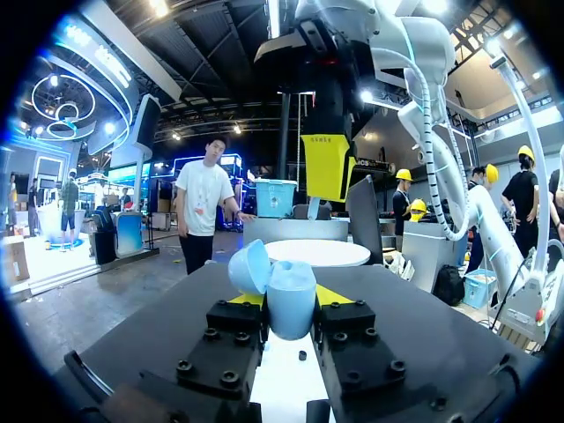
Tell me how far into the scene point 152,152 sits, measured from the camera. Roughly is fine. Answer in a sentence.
The estimated depth of point 152,152 from the camera is 2.5 metres.

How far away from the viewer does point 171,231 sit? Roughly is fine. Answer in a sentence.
The estimated depth of point 171,231 from the camera is 4.9 metres.

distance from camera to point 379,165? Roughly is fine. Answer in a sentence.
Point 379,165 is at a depth of 5.1 metres.

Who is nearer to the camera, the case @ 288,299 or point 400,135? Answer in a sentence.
Out of the case @ 288,299 and point 400,135, closest to the camera is the case @ 288,299.

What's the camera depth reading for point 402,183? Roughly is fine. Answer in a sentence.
The photo places point 402,183 at a depth of 2.1 metres.

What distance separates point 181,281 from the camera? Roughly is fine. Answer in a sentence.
The distance from the camera to point 181,281 comes out to 0.4 metres.

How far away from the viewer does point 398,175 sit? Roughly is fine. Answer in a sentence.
Point 398,175 appears at a camera distance of 2.1 metres.

